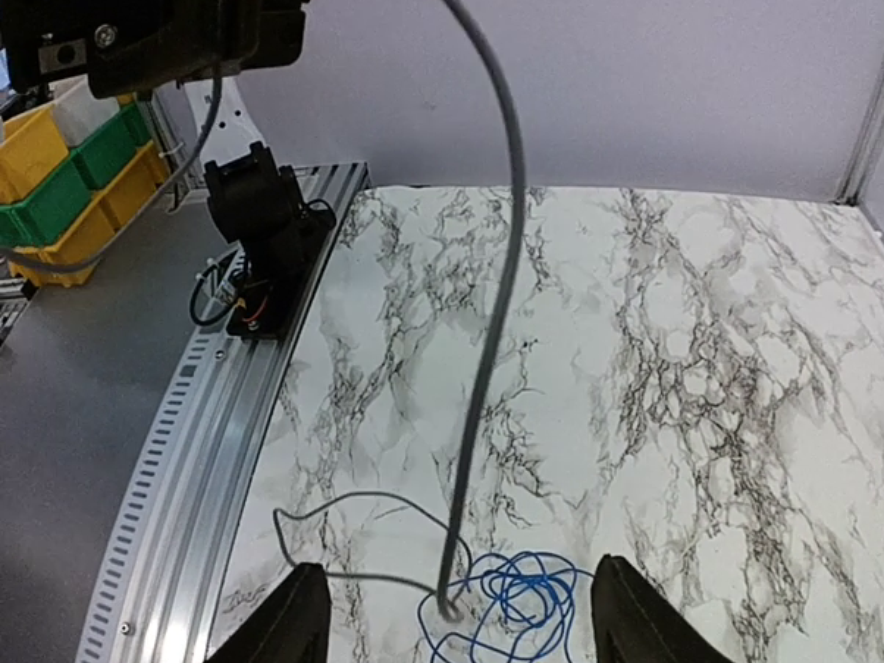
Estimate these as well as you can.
Compute the distance along the gripper's forward axis from the finger tips to the blue coil at column 517, row 581. No need to be exact. Don't use digits.
Answer:
fifteen centimetres
sideways offset the blue coil at column 517, row 581 vs gripper
No need to be exact. Don't use digits.
Answer:
right: four centimetres
